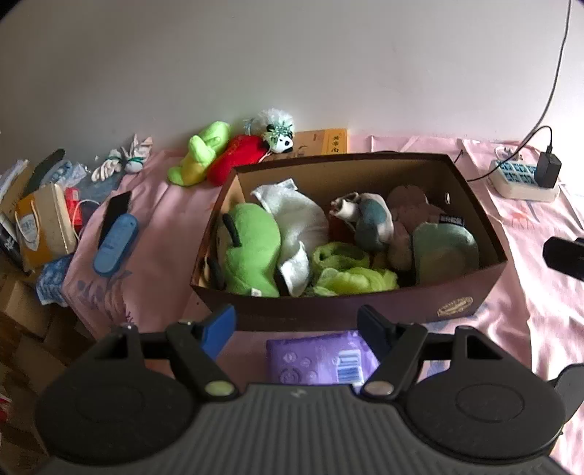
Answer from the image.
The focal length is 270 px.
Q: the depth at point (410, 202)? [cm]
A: approximately 34.7 cm
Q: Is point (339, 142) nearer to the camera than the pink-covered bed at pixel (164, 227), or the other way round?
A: the pink-covered bed at pixel (164, 227)
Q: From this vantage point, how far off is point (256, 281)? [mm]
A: approximately 268 mm
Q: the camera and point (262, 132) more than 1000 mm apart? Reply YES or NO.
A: NO
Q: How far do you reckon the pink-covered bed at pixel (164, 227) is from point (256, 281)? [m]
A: approximately 0.316 m
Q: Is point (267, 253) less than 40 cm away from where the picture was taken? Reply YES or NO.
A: YES
